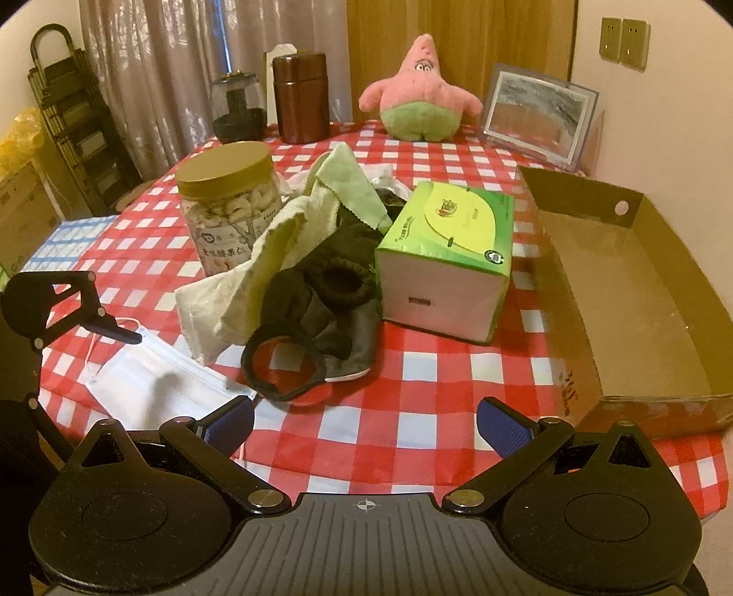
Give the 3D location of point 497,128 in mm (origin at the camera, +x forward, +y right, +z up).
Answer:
(557, 256, 367)

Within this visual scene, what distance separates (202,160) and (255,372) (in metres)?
0.200

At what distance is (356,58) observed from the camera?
23.47 inches

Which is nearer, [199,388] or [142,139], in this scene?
[199,388]

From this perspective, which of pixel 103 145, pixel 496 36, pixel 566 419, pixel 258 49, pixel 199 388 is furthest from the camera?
pixel 103 145

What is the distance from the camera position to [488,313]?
0.244 meters

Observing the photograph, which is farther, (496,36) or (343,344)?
(496,36)

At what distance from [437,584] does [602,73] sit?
28.87 inches

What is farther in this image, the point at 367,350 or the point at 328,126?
the point at 328,126

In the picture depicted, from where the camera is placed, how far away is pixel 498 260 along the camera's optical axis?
0.221 m

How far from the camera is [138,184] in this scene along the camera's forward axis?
185.4 centimetres

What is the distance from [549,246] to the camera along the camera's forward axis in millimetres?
265

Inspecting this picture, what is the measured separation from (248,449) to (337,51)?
1.610 metres

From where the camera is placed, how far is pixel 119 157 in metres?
1.699

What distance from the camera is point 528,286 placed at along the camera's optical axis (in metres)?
0.317

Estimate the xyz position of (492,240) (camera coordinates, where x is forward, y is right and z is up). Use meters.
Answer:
(0.235, 0.093, 0.057)

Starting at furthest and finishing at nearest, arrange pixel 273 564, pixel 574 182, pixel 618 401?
pixel 574 182
pixel 618 401
pixel 273 564

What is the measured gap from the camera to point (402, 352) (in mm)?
273

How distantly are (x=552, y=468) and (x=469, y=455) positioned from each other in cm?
15.8

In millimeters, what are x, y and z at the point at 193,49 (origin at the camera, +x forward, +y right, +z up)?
(1165, -869, 1352)

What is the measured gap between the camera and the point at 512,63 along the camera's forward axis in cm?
53.8

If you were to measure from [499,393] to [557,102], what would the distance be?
550 mm
